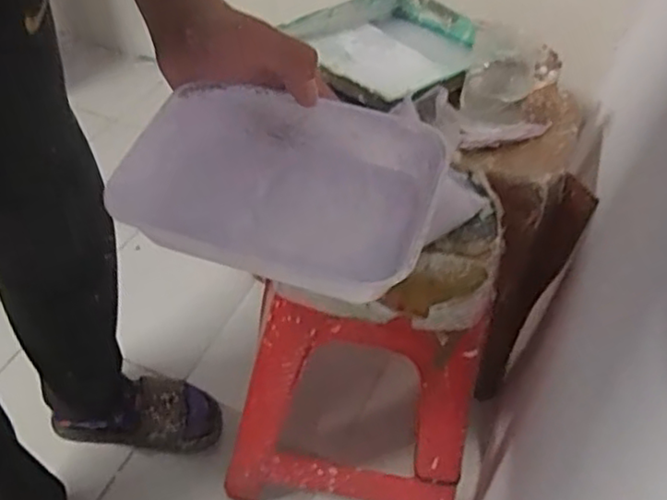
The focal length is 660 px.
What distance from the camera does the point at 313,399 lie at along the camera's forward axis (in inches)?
46.69

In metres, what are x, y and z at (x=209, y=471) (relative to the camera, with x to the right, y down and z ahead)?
(-0.209, 0.375, 1.119)

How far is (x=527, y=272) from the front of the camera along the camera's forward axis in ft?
3.305

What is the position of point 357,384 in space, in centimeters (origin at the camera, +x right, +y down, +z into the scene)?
(4.2, 23.7, 118.3)

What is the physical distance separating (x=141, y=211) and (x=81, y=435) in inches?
34.45

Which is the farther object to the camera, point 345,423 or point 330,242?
point 345,423

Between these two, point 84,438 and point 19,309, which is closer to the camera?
point 19,309

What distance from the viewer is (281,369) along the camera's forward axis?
31.66 inches

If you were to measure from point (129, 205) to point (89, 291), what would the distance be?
563 mm

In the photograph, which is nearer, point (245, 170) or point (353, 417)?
point (245, 170)

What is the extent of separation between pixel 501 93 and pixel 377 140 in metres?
0.722

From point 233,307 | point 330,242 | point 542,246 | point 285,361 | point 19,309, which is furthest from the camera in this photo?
point 233,307

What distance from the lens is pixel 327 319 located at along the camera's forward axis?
0.754m

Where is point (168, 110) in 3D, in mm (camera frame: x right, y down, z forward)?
(-102, -86, 400)

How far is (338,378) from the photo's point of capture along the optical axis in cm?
119.3

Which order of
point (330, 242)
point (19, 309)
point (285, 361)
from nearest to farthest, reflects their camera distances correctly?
point (330, 242) → point (285, 361) → point (19, 309)

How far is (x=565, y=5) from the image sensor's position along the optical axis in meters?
2.066

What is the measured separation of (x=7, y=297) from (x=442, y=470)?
0.636m

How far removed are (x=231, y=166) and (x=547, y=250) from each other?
2.331 ft

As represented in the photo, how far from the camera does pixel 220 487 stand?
1102mm

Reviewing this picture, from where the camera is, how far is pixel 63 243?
0.832 metres

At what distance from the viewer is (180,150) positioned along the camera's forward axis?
0.393 metres

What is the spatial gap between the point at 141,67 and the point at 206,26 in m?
1.672
